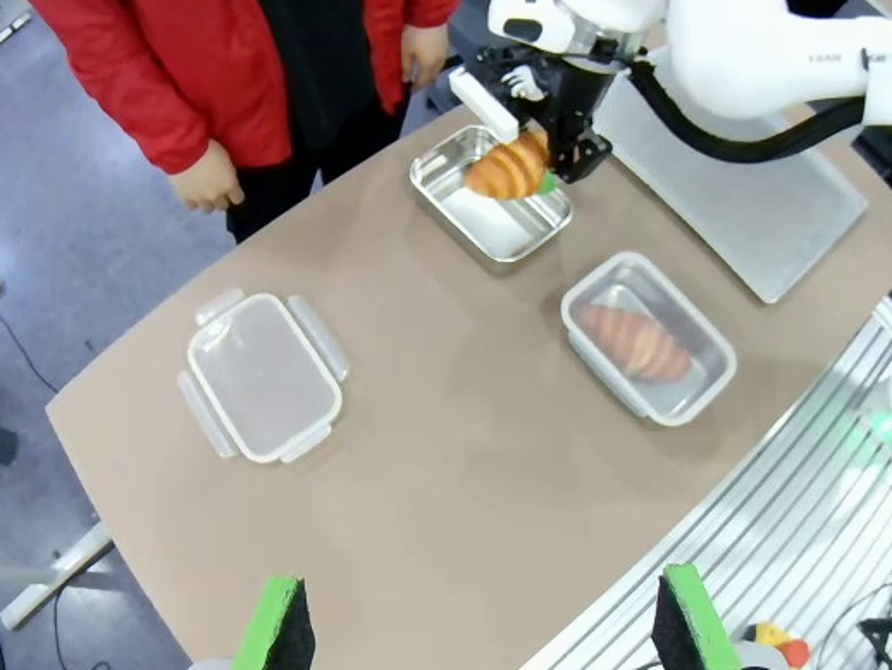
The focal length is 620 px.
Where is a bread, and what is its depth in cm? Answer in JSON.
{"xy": [634, 340], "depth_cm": 71.8}
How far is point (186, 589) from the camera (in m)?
0.616
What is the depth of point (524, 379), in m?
0.701
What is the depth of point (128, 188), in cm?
170.4
